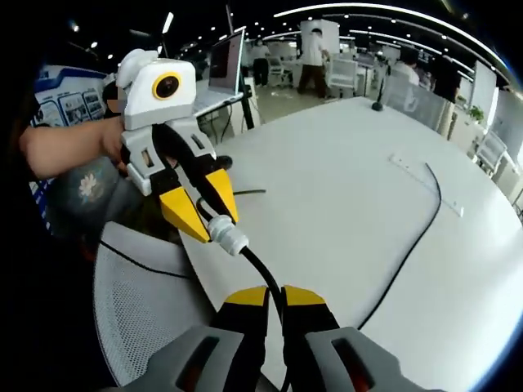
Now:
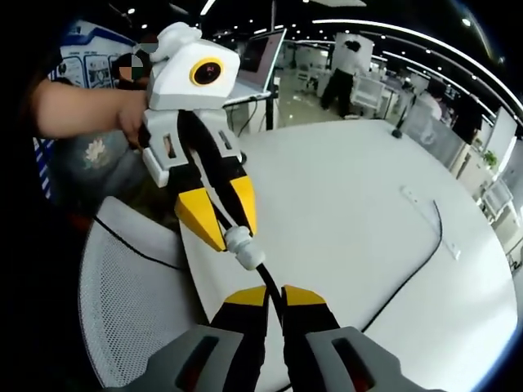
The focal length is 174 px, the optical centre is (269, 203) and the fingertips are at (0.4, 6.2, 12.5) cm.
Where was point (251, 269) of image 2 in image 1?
[234, 254]
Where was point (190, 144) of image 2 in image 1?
[166, 153]
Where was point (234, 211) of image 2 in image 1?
[214, 203]
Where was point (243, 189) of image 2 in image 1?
[219, 181]
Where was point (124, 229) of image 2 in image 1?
[130, 249]
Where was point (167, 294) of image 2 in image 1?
[179, 302]
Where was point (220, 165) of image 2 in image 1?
[195, 164]
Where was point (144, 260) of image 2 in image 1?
[153, 273]
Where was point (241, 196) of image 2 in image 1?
[218, 187]
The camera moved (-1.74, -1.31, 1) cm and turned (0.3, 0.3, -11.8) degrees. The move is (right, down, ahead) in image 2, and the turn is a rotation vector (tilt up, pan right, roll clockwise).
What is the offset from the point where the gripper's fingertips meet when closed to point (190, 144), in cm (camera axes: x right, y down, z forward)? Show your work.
Match in image 1: (166, 153)
Lens distortion: significant, but it mostly cancels in the depth
With the camera's turn undone = (166, 153) rotated by (-0.3, -0.3, 11.8) degrees = (177, 134)
Disparity in x = 177 − 190 = -13 px
Pixels from centre = 177 − 269 = -92 px
Depth = (focal length × move right − pixels from centre × move ahead) ÷ disparity = (174 × (-1.74) − (-92) × 1) ÷ (-13) = (-302.76 − (-92)) ÷ (-13) = -210.76 ÷ (-13) = 16.2 cm
Right of the camera ≈ -8.2 cm
Down from the camera ≈ -6.1 cm
From the fingertips = (right, down, depth) − fingertips = (-8.2, -6.1, 16.2) − (0.4, 6.2, 12.5) = (-8.6, -12.3, 3.7) cm
If I closed now, would that point be between the fingertips? no
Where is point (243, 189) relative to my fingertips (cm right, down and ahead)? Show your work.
Match in image 1: (219, 181)
Lens distortion: small
With the camera's turn undone = (219, 181) rotated by (-0.3, -0.3, 11.8) degrees = (224, 172)
Disparity in x = 224 − 243 = -19 px
Pixels from centre = 224 − 269 = -45 px
Depth = (focal length × move right − pixels from centre × move ahead) ÷ disparity = (174 × (-1.74) − (-45) × 1) ÷ (-19) = (-302.76 − (-45)) ÷ (-19) = -257.76 ÷ (-19) = 13.6 cm
Right of the camera = (x − centre x) × depth ÷ focal length = (243 − 269) × 13.6 ÷ 174 = -2.0 cm
Down from the camera = (y − centre y) × depth ÷ focal length = (189 − 203) × 13.6 ÷ 174 = -1.1 cm
From the fingertips = (right, down, depth) − fingertips = (-2.0, -1.1, 13.6) − (0.4, 6.2, 12.5) = (-2.4, -7.3, 1.1) cm
If I closed now, would that point be between the fingertips? no
